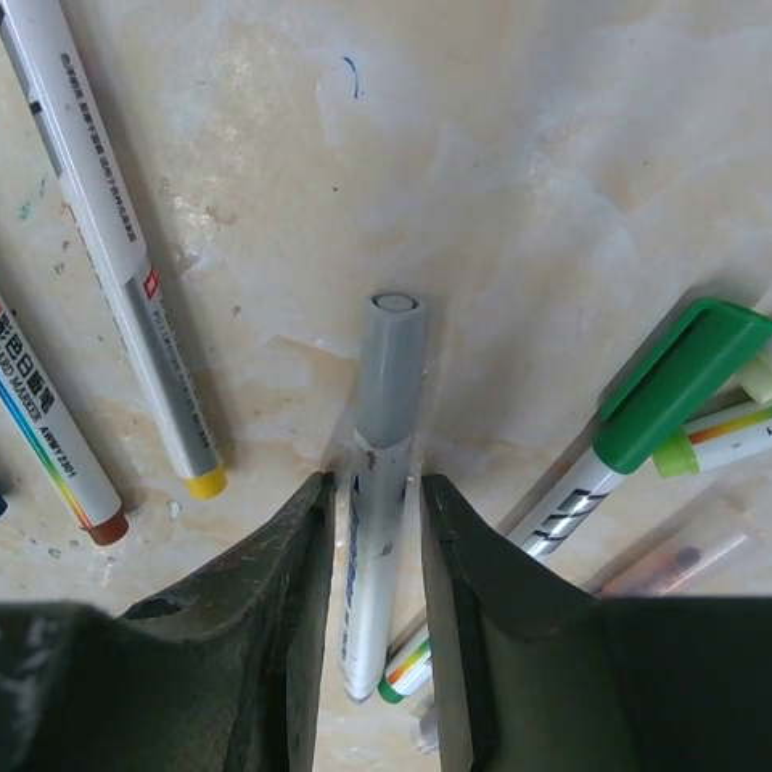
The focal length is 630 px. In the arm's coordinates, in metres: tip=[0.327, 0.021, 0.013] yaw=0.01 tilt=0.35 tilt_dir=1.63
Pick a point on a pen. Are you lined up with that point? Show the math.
Pen: pixel (32, 24)
Where the gripper would land: (379, 476)
Offset right in the image: about -0.053 m
Offset up in the image: about 0.093 m
Image right, in the arm's axes = (cos(yaw), sin(yaw)) = (cos(0.01), sin(0.01)) = (1.000, 0.010)
Image up, in the arm's axes = (-sin(yaw), cos(yaw)) = (-0.010, 1.000)
Move = offset right * image right + offset up * image up = -0.053 * (1.000, 0.010) + 0.093 * (-0.010, 1.000) = (-0.054, 0.092) m
Goal = tip + move = (0.327, 0.021) + (-0.054, 0.092) = (0.273, 0.113) m
Distance to move = sqrt((-0.054)^2 + 0.092^2) = 0.107 m
Lined up (within 0.02 m)? 0.107 >= 0.02, so no
